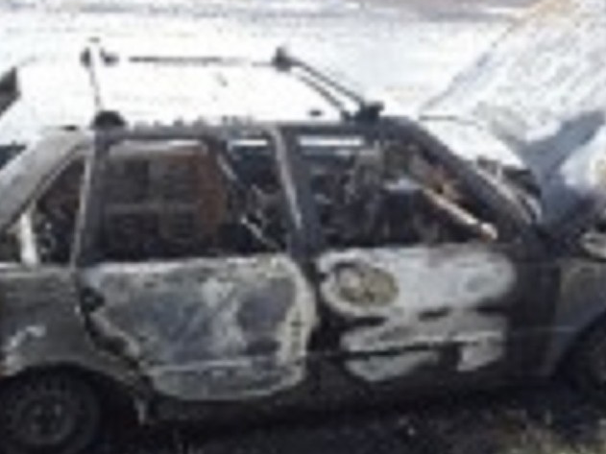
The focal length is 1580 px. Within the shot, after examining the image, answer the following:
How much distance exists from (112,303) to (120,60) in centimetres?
134

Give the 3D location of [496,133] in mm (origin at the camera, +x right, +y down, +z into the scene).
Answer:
(907, -435, 7407)

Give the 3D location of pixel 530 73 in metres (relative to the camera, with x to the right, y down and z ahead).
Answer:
(1.11, -0.75, 7.73)

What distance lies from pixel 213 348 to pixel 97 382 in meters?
0.48

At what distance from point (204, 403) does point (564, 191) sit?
5.85 feet

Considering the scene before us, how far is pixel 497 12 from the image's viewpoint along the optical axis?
68.0ft

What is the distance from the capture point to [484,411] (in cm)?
705

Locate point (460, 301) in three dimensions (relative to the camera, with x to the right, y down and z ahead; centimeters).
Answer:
(66, 32, 664)

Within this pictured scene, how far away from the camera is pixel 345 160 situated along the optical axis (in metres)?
6.65

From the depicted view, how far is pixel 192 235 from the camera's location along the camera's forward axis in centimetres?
638

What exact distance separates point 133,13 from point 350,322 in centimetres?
1219

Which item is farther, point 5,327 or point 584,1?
point 584,1

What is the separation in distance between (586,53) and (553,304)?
1.35m

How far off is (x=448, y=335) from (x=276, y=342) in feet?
2.59

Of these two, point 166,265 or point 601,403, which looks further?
point 601,403

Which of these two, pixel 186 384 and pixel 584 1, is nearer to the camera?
pixel 186 384

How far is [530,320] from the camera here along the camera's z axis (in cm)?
683

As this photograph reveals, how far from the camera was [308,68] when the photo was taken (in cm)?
709

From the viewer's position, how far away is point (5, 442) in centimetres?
611

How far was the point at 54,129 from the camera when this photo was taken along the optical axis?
241 inches

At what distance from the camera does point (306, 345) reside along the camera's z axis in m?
6.41
